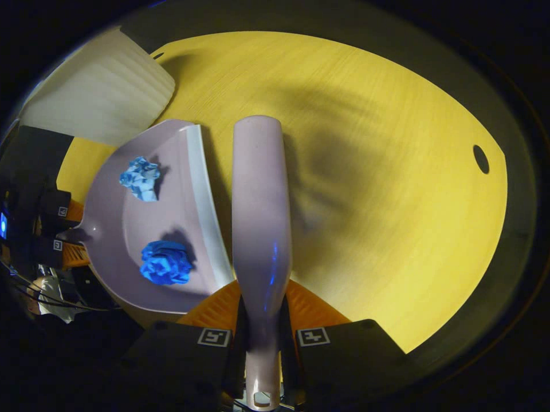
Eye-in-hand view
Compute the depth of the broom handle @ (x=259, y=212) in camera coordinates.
Looks like 103 millimetres.
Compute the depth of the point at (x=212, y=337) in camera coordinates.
Looks like 57 millimetres.
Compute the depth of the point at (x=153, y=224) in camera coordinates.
Looks like 208 millimetres.
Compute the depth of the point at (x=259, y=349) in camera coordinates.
Looks like 83 millimetres.
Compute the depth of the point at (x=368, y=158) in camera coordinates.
Looks like 166 millimetres.
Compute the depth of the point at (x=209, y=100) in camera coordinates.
Looks like 197 millimetres.
